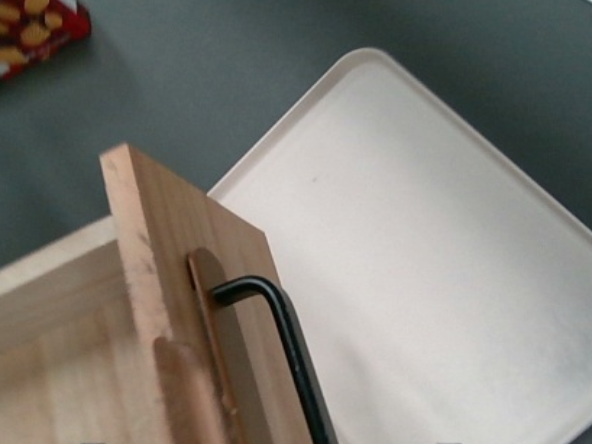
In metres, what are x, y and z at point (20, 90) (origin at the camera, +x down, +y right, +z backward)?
(-0.167, -0.351, -0.725)

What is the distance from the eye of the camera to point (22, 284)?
10.86 inches

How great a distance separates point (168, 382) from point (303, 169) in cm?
39.3

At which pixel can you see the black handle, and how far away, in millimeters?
(301, 394), 196 millimeters

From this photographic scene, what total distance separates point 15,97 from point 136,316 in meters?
0.65

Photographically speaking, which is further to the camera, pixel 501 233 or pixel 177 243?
pixel 501 233

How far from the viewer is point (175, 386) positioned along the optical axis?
0.18 m

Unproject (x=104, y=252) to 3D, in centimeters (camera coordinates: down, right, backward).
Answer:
(1.5, -9.2, -26.8)

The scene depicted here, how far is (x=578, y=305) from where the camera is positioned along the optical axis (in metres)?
0.43

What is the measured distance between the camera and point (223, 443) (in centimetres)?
17.4

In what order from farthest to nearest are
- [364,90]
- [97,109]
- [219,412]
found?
[97,109] > [364,90] > [219,412]

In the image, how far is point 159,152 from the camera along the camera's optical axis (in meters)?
0.62

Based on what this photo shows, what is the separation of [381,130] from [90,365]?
34.1 cm

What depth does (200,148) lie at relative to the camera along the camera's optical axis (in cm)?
60.2

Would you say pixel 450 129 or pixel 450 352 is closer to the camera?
pixel 450 352

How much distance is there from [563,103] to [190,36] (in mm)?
399

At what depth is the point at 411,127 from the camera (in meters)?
0.52

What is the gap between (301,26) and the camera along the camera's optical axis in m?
0.59
